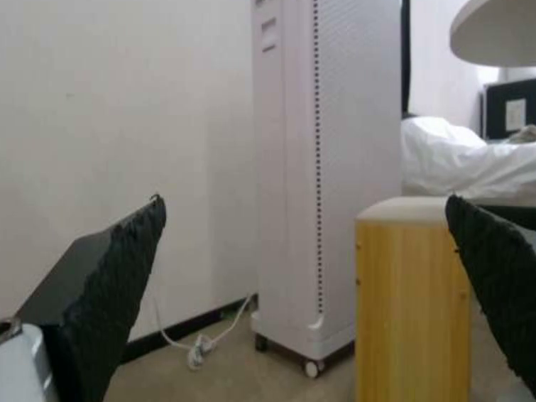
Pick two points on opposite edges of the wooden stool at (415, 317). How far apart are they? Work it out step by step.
Real span ≈ 21.8 cm
Opposite edges: (357, 317), (469, 317)
Apparent span = 469 − 357 = 112 px
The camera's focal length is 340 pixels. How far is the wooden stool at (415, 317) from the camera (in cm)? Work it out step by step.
Distance = focal length × real span ÷ apparent span = 340 × 21.8 ÷ 112 = 66.2 cm
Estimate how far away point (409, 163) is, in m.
2.086
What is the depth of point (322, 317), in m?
0.981
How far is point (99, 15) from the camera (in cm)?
107.0
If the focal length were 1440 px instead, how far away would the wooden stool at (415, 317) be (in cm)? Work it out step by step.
Distance = focal length × real span ÷ apparent span = 1440 × 21.8 ÷ 112 = 280.3 cm
